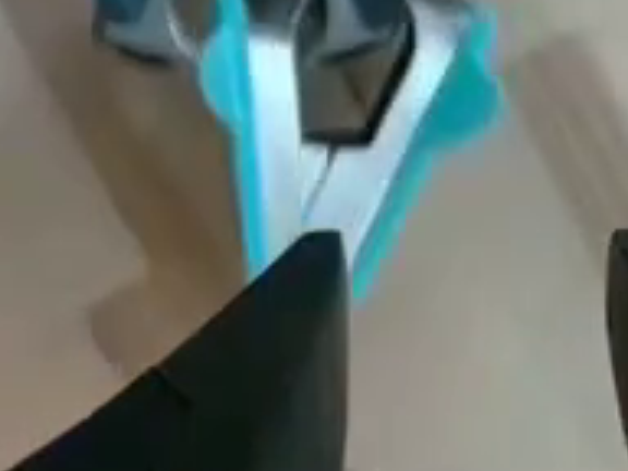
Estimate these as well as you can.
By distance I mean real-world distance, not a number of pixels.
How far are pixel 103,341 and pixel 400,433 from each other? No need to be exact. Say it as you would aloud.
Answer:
two inches
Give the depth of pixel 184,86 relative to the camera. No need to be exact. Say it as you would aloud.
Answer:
eight inches
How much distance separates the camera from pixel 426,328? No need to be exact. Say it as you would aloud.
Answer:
eight inches
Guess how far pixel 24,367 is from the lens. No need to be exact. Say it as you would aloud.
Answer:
eight inches
